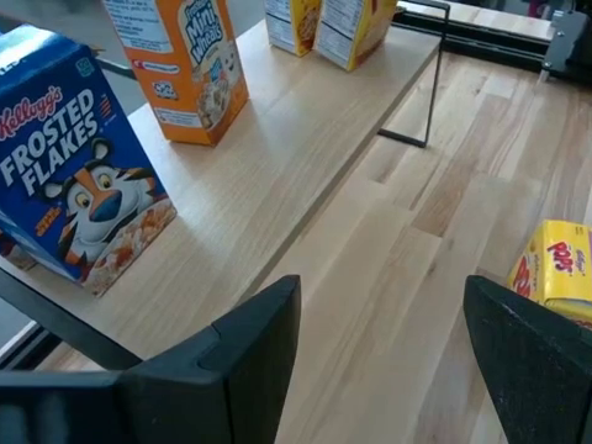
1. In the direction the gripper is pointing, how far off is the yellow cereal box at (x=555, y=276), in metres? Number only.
0.138
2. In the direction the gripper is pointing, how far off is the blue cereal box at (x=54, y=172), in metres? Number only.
0.085
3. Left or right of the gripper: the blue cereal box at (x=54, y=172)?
left
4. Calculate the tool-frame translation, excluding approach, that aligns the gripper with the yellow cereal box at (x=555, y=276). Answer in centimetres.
right by 12.3, down by 6.6
